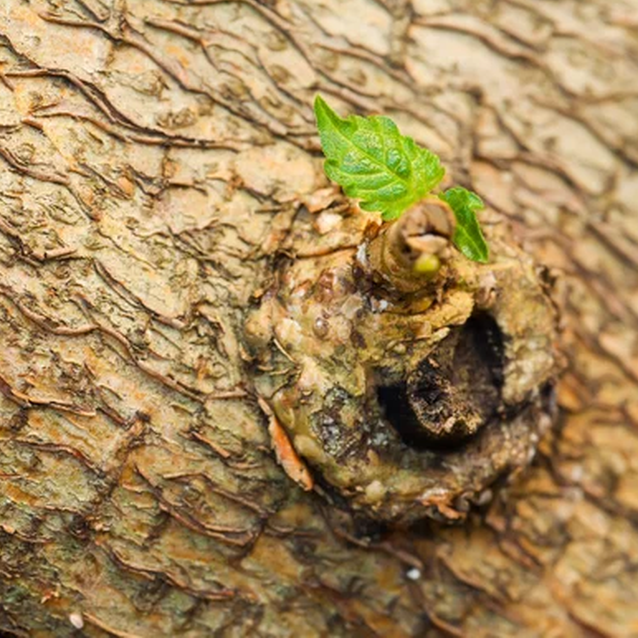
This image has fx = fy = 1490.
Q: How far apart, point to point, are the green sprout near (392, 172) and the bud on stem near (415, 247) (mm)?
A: 13
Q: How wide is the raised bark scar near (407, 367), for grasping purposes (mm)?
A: 34
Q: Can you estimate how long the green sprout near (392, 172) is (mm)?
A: 24
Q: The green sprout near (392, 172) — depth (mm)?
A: 163
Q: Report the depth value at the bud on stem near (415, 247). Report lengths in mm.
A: 153
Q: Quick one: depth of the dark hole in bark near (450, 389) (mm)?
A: 168
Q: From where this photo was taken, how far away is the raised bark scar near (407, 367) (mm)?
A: 165
